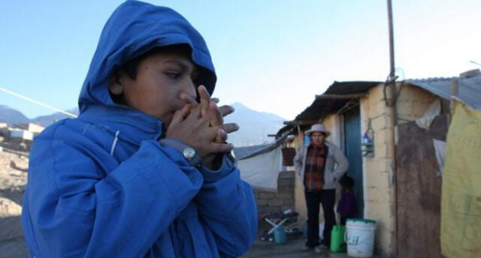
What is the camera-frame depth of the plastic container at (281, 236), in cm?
822.7
